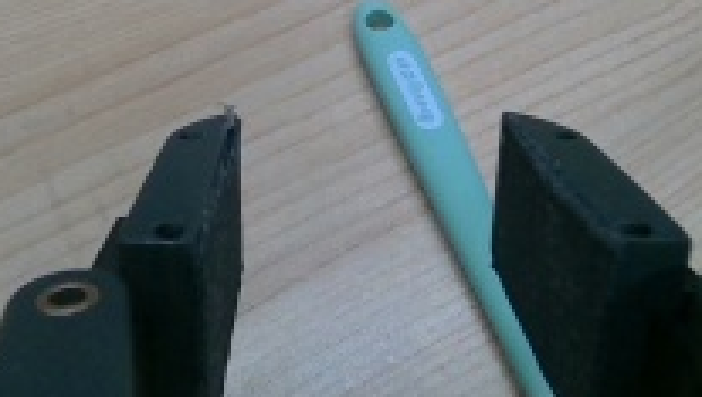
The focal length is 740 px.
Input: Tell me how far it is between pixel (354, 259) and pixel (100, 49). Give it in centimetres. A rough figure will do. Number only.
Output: 9
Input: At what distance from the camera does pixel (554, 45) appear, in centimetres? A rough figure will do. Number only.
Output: 20
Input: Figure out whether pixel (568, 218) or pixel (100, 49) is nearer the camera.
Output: pixel (568, 218)
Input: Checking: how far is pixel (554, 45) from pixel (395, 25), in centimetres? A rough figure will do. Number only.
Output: 4
